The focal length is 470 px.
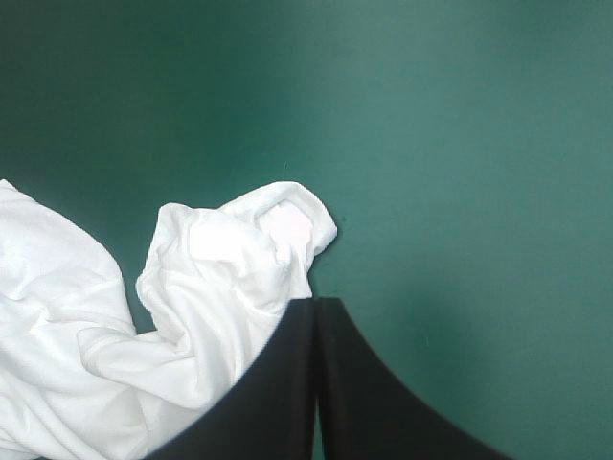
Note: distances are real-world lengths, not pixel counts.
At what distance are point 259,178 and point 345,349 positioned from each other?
11.99 inches

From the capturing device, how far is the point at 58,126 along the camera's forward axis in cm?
44.4

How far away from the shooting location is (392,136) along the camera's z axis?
36.6 cm

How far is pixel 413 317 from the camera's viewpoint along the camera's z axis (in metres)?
0.337

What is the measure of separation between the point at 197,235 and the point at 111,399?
0.484ft

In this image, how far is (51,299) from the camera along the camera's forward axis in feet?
1.339

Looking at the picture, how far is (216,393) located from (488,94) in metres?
0.292

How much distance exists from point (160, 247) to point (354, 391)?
1.095ft

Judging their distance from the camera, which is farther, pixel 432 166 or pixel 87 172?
pixel 87 172

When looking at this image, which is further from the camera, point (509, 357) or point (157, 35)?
point (157, 35)

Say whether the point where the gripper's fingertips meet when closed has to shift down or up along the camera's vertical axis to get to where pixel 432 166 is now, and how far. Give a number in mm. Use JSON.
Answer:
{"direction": "up", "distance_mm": 63}

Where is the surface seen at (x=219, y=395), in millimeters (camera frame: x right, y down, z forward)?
(-60, 132, 335)

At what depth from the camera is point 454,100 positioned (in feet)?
1.179

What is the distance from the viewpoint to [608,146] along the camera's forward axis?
327 millimetres

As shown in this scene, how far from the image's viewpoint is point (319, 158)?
1.237 ft

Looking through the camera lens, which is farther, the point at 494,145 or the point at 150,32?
the point at 150,32

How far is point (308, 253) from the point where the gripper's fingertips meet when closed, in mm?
226

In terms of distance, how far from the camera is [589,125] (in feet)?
1.091

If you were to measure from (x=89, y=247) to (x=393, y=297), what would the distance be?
0.258m

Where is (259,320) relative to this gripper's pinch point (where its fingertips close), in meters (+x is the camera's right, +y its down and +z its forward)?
(-0.035, 0.050, 0.222)

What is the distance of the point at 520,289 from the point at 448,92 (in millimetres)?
153

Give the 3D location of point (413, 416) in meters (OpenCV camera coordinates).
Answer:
(0.016, 0.030, 0.069)

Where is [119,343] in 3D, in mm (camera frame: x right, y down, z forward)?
(-148, 108, 379)

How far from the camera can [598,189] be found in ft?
1.060

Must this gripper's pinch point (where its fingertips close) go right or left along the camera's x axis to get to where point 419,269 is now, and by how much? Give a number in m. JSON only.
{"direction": "right", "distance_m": 0.080}
